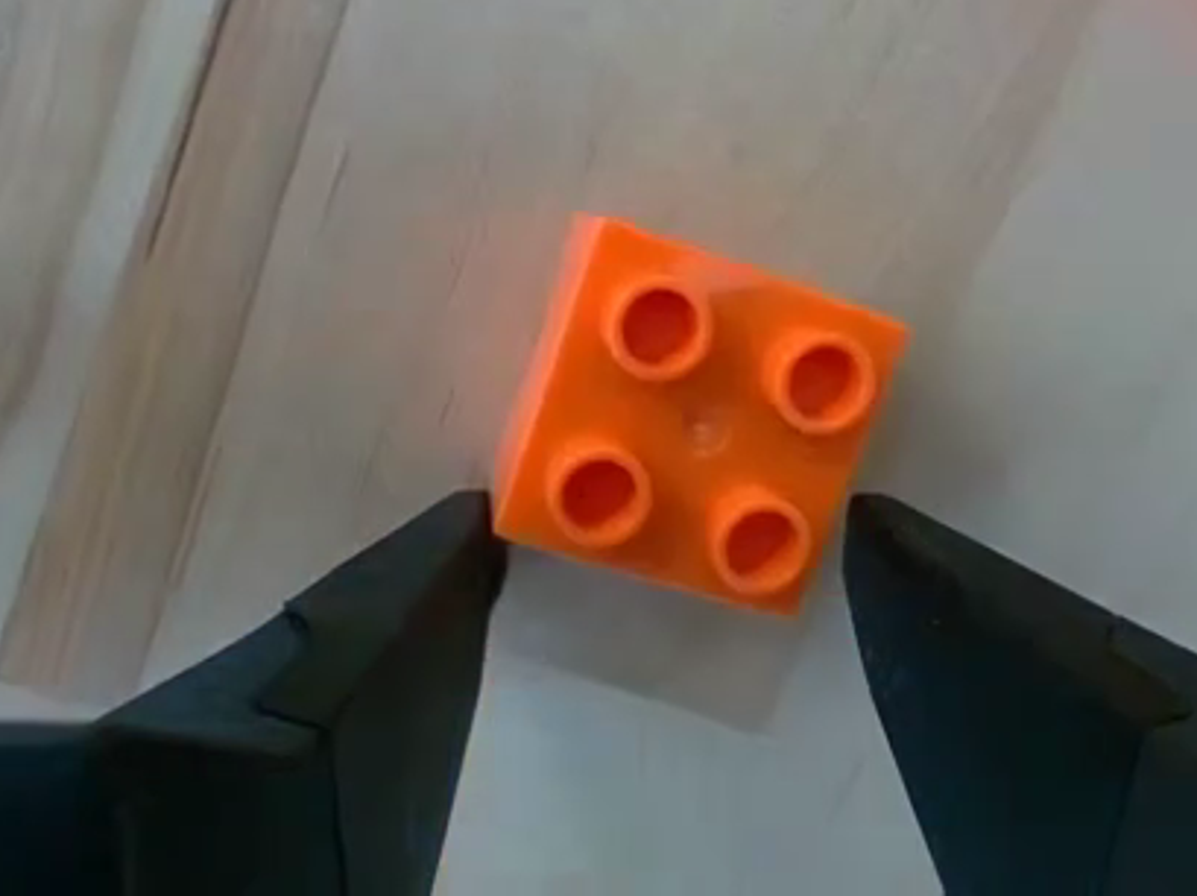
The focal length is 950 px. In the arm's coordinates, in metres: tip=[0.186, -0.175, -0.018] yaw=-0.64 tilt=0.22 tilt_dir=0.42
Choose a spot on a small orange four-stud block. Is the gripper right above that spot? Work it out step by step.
Small orange four-stud block: pixel (703, 414)
Going straight down, the gripper lands at: (682, 543)
Error right in the image ≈ 0.000 m
Error up in the image ≈ 0.017 m
Image right, in the arm's axes = (cos(yaw), sin(yaw)) = (cos(-0.64), sin(-0.64)) = (0.802, -0.597)
Image up, in the arm's axes = (-sin(yaw), cos(yaw)) = (0.597, 0.802)
Move = error right × image right + error up × image up = 0.000 × (0.802, -0.597) + 0.017 × (0.597, 0.802) = (0.010, 0.014) m
Target = tip + move = (0.186, -0.175) + (0.010, 0.014) = (0.196, -0.161) m
Length of the move = √(0.010² + 0.014²) = 0.017 m
Lined up (within 0.02 m)? 0.017 < 0.02, so yes
